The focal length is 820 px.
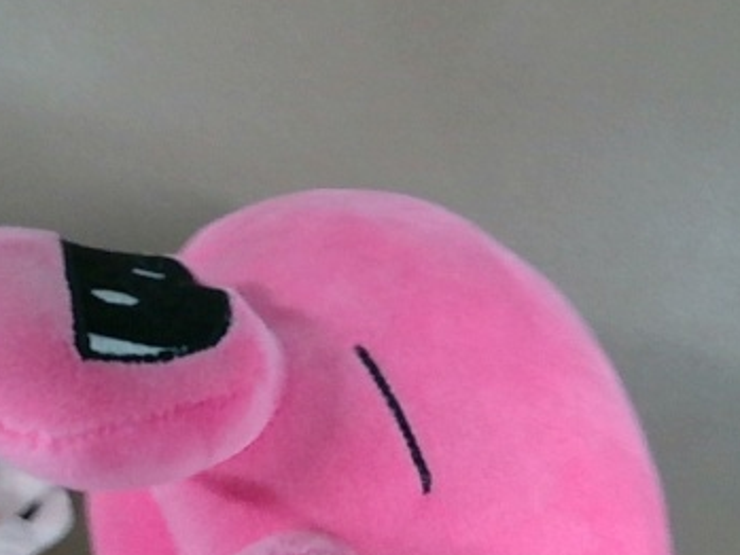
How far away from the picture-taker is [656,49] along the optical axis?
0.473m

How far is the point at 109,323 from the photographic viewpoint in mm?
136

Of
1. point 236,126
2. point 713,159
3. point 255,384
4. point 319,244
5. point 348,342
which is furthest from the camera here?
point 236,126

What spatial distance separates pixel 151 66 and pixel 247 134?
0.072m

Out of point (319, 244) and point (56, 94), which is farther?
point (56, 94)

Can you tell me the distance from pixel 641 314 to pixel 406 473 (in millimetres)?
353

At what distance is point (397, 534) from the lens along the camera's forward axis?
0.152 m

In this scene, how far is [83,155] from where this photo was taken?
51.4 centimetres

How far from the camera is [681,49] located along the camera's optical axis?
0.471 m

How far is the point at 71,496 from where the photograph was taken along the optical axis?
521mm

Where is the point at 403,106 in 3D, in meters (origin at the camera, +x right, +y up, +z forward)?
(0.020, 0.099, 0.490)

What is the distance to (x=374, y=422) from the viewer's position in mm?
160

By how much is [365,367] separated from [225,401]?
0.122 ft

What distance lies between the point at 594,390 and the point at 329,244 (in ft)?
0.233

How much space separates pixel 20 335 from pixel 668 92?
425 mm

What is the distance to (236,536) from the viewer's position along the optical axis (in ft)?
0.468

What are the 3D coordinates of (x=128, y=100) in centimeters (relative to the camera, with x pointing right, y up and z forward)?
(-14.8, 10.8, 51.0)

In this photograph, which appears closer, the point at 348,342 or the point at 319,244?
the point at 348,342

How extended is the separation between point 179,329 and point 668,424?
0.401 metres

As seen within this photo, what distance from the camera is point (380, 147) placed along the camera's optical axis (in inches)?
19.39

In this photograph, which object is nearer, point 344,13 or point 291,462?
point 291,462

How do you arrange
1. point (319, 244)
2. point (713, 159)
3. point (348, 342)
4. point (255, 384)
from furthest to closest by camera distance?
point (713, 159), point (319, 244), point (348, 342), point (255, 384)

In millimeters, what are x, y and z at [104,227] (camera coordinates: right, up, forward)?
(-166, 31, 514)
